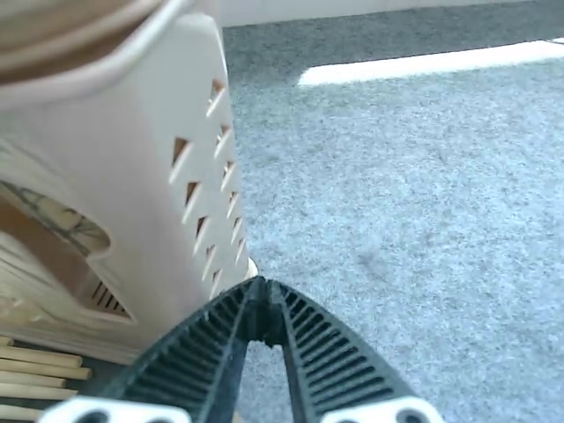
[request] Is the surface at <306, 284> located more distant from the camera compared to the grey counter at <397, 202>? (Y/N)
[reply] N
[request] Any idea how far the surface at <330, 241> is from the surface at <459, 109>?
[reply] roughly 169 millimetres
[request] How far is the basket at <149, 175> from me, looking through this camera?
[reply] roughly 90 millimetres
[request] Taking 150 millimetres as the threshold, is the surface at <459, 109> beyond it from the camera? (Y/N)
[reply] Y
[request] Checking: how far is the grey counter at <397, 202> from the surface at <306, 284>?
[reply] roughly 84 millimetres
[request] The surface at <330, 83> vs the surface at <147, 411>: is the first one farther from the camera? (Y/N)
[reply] Y
